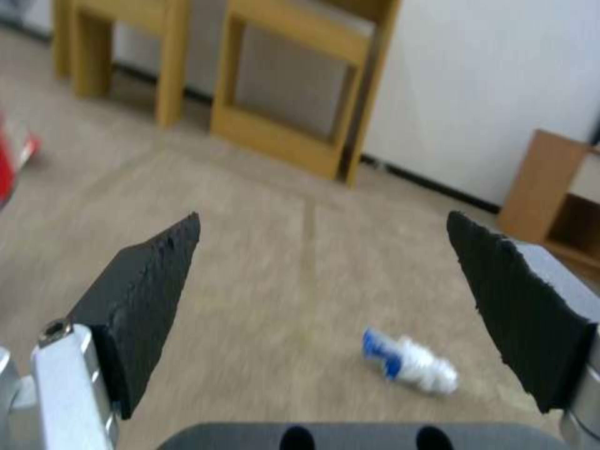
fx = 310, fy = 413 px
Operator: I need to know which of the point at x=93, y=247 and the point at x=584, y=78 is farther from the camera.
Robot: The point at x=584, y=78.
Operator: Checking: how far is the point at x=155, y=46 from my camera right now (cm)?
Robot: 161.8 cm.
Operator: depth from camera for the point at x=349, y=329
I need it in cm.
Robot: 60.8 cm.
Operator: What is the depth value of the point at x=327, y=216 (cm)?
Robot: 100.1 cm.
Operator: What's the camera's distance to the point at x=320, y=293 (cm)?
Robot: 66.3 cm.
